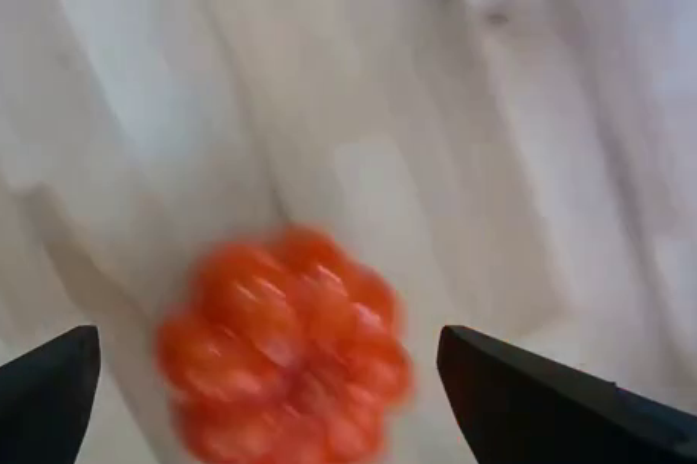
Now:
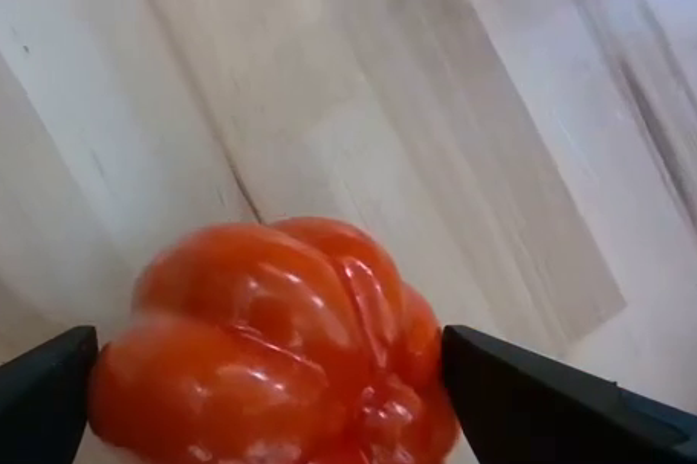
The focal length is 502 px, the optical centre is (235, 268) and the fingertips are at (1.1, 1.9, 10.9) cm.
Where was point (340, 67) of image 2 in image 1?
[368, 105]
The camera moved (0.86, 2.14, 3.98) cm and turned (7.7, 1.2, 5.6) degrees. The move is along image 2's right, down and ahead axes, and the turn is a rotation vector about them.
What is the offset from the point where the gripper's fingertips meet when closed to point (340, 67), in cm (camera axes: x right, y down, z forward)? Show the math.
Same point in image 1: (368, 105)
Lens distortion: small
Without the rotation = (368, 105) rotated by (-7.7, -1.2, -5.6) degrees = (340, 166)
Shift in y = 166 - 67 = 99 px
Pixels from centre = 166 - 268 = -102 px
Depth = (focal length * move down - pixels from centre * move ahead) / shift = (502 * 2.14 - (-102) * 3.98) / 99 = (1074.28 - (-405.96)) / 99 = 1480.24 / 99 = 15.0 cm
Right of the camera = (x - centre x) * depth / focal length = (340 - 235) * 15.0 / 502 = 3.1 cm
Down from the camera = (y - centre y) * depth / focal length = (67 - 268) * 15.0 / 502 = -6.0 cm
Offset = (right, down, depth) - fingertips = (3.1, -6.0, 15.0) - (1.1, 1.9, 10.9) = (2.0, -7.9, 4.1) cm
Would the fingertips close on that exact spot? no
